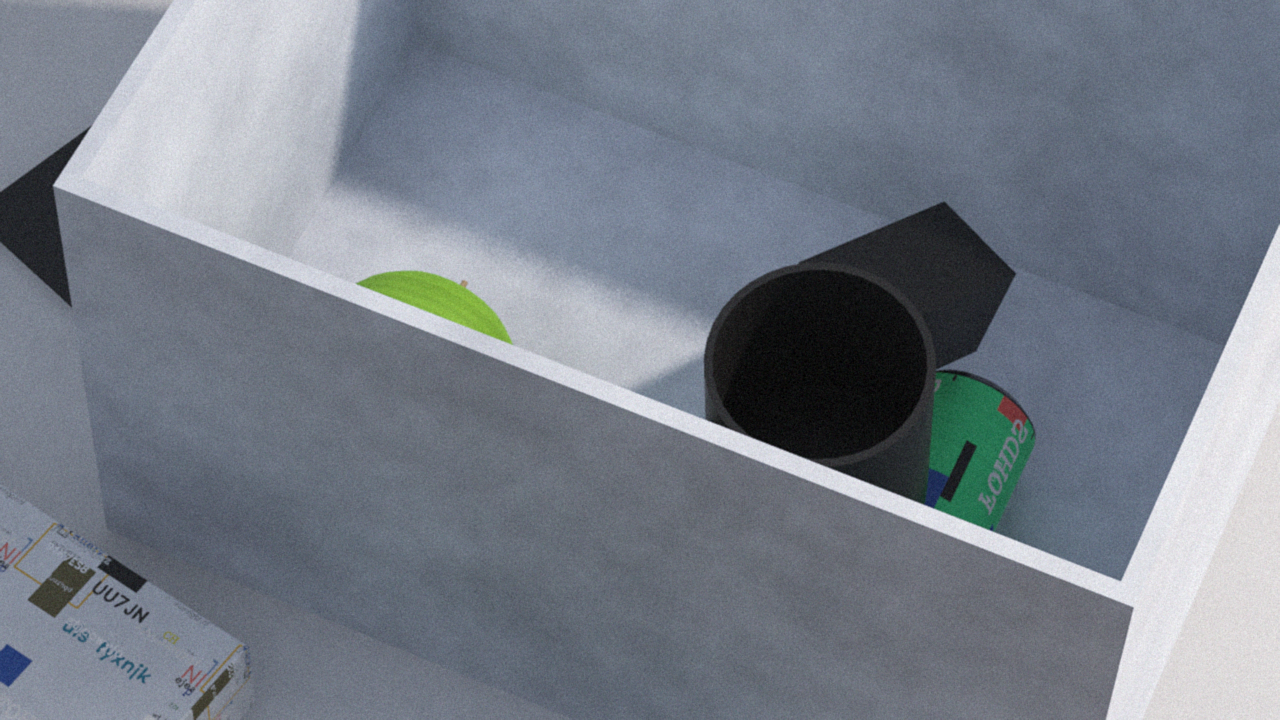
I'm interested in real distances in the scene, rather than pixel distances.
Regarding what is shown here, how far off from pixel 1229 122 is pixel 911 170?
0.495ft

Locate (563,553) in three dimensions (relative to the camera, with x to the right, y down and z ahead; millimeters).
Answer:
(-26, 66, 1429)

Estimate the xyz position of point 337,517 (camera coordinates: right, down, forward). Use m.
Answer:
(-0.107, 0.056, 1.477)

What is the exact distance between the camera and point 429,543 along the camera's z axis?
146.4cm

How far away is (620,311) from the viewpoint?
5.311 feet

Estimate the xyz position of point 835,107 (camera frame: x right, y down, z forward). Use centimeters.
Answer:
(7.5, -9.7, 160.2)

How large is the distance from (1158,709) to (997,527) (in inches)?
3.68

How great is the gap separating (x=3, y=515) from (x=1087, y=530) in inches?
15.83

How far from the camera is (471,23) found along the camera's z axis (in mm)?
1661

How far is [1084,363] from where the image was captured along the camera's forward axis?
1.611 meters

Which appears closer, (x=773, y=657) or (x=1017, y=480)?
(x=773, y=657)

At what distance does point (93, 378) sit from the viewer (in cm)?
147.3

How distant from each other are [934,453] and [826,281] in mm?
107

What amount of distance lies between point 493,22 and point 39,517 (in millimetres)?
285

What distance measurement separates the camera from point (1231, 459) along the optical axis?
58.02 inches

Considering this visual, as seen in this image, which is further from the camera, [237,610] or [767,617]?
[237,610]

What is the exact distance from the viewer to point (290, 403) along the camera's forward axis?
1.427 m

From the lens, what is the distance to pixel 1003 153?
1.580 metres

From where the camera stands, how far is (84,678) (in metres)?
1.479

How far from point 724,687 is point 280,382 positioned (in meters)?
0.189

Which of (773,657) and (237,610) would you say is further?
(237,610)
